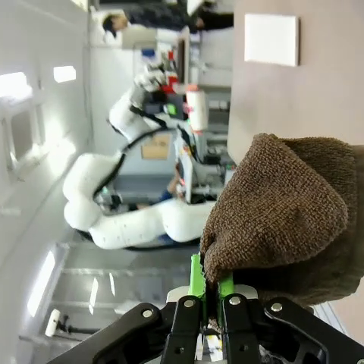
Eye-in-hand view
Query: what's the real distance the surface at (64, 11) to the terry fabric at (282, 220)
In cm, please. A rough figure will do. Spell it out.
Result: four hundred seventy centimetres
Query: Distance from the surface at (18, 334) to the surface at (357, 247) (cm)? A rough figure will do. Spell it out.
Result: three hundred four centimetres
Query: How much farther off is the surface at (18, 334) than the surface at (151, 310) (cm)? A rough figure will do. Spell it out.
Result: two hundred four centimetres
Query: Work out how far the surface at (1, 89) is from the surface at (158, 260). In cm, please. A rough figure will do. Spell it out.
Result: two hundred ninety-nine centimetres
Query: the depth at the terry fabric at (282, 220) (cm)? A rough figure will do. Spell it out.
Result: ten centimetres
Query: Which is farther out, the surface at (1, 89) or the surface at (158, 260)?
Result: the surface at (158, 260)
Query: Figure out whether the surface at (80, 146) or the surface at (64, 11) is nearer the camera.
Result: the surface at (64, 11)
